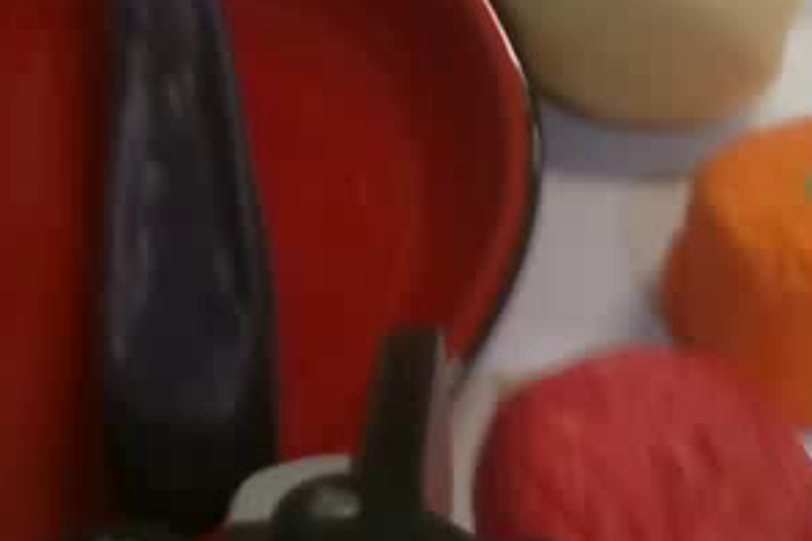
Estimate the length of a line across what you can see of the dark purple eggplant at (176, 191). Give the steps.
Actual size ≈ 3.3 cm
Endpoints: (107, 193), (254, 190)
Size in pixels = sqrt((254 - 107)^2 + (193 - 190)^2) = 147 px
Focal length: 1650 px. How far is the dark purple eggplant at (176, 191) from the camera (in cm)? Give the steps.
Distance from the camera = focal length * actual size / size in pixels = 1650 * 3.3 / 147 = 37.0 cm
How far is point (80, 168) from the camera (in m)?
0.414
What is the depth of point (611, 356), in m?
0.315
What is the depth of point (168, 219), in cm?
35.9
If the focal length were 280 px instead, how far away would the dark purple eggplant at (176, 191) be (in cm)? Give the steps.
Distance from the camera = focal length * actual size / size in pixels = 280 * 3.3 / 147 = 6.3 cm
